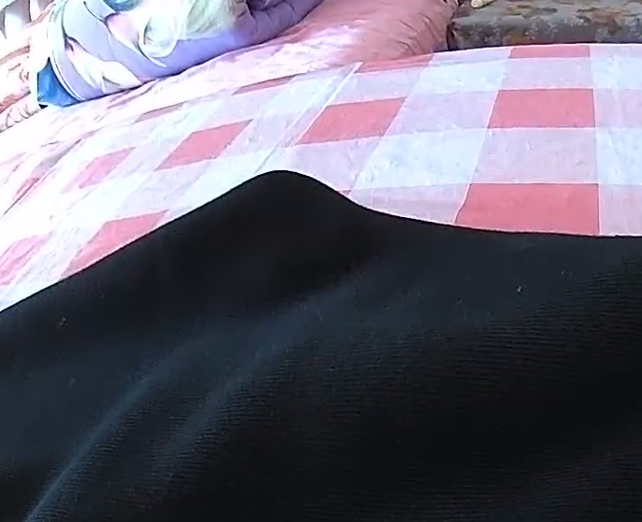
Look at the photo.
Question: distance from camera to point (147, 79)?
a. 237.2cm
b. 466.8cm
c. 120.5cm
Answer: c.

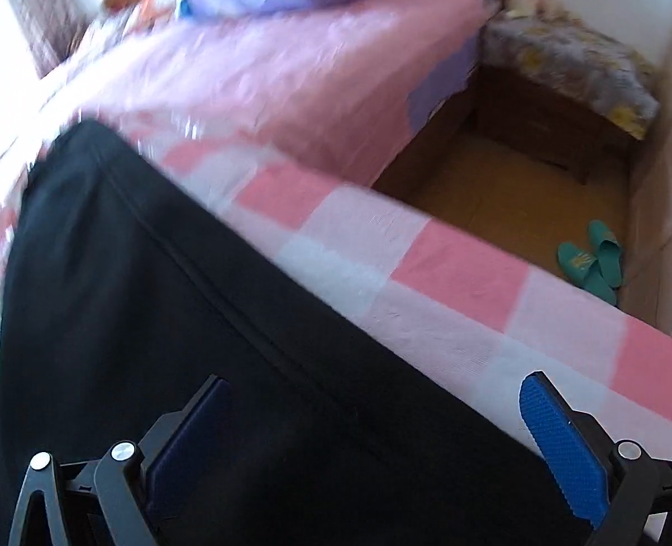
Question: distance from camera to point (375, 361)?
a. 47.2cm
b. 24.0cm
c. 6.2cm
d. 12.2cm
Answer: d.

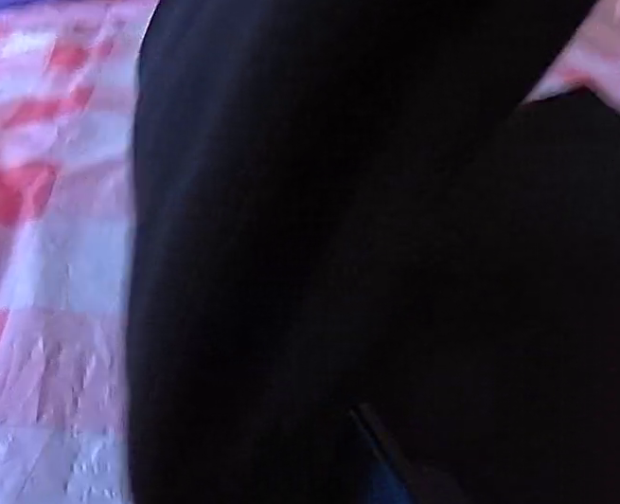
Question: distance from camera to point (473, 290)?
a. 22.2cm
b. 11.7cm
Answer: a.

